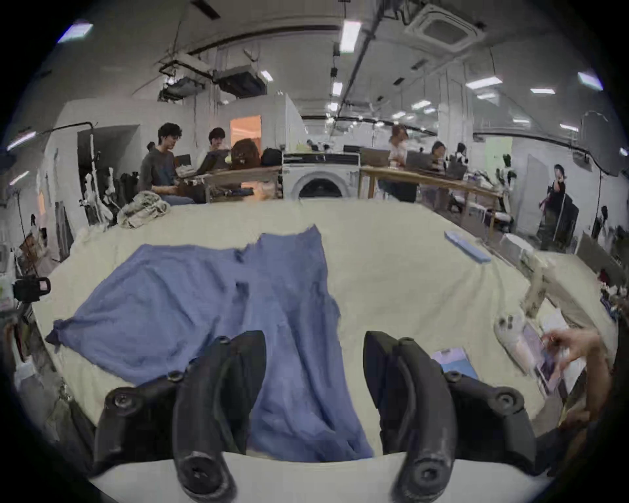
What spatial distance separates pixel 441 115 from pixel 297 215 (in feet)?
23.28

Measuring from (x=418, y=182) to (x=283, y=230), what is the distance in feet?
4.16

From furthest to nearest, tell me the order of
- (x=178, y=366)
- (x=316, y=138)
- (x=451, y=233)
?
1. (x=316, y=138)
2. (x=451, y=233)
3. (x=178, y=366)

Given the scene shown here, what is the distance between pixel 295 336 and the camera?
0.23 meters

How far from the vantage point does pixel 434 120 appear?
510.4cm

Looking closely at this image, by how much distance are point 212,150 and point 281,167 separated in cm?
121.5

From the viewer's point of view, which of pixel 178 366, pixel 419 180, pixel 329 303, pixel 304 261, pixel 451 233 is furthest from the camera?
pixel 419 180

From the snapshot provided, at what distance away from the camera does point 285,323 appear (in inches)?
9.77

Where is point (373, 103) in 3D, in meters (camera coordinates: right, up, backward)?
(2.466, 6.183, -5.886)

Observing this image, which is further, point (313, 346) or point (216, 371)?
point (313, 346)

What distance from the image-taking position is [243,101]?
4501 mm

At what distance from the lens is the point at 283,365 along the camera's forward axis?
19.0 cm

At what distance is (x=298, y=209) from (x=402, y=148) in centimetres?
193.8

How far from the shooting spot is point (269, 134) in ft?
16.95

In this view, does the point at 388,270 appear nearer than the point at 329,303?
No

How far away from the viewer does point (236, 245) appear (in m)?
0.49

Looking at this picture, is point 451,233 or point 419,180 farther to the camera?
point 419,180

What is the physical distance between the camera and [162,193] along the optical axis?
1.32 m

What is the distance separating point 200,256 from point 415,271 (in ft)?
1.68

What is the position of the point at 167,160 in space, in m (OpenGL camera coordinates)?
(-1.461, 0.913, -1.329)

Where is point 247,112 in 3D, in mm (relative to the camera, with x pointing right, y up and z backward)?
(-2184, 4542, -4728)

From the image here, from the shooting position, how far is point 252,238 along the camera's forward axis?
528 millimetres

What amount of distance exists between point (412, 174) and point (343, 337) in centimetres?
145.1
